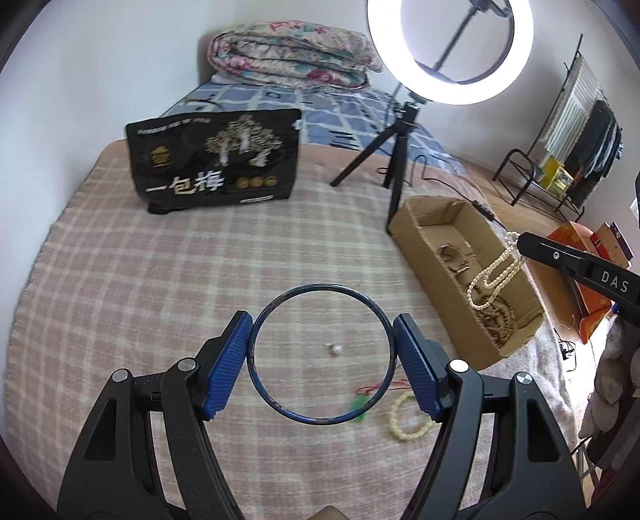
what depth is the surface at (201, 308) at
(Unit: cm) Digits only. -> 23.9
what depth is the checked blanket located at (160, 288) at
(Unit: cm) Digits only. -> 23.8
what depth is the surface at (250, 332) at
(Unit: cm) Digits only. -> 11.0
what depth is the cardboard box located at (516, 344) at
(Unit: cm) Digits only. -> 22.4
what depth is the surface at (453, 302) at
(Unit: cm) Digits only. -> 26.2
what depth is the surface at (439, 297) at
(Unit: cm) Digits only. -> 28.6
